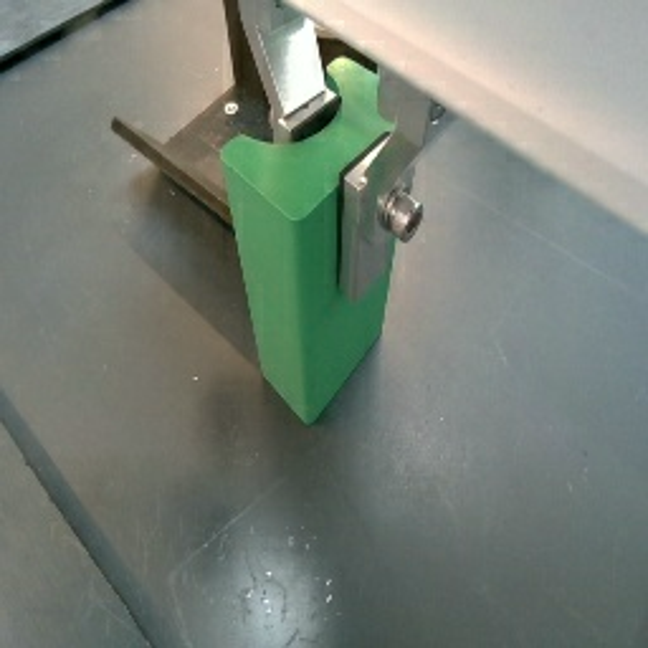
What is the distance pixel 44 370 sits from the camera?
0.203 m

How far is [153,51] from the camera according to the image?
335mm

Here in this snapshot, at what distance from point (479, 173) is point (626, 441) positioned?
0.148 meters

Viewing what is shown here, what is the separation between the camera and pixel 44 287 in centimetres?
22.6

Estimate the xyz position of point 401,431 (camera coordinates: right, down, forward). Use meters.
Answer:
(0.040, 0.038, 0.187)

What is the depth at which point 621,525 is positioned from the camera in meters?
0.168

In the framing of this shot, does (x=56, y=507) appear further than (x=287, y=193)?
Yes

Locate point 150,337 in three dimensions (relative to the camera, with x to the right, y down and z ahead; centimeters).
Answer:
(-8.9, 0.6, 21.1)

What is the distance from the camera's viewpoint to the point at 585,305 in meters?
0.218

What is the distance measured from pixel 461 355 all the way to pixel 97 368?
0.189 metres

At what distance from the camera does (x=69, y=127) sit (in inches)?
11.45

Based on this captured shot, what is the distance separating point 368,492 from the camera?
0.175 metres

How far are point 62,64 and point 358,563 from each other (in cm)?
37.0

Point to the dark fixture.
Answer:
(191, 153)

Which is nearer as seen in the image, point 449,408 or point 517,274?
point 449,408

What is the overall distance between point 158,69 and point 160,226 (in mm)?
139

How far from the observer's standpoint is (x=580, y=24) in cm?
5.7

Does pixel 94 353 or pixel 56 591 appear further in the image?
pixel 94 353
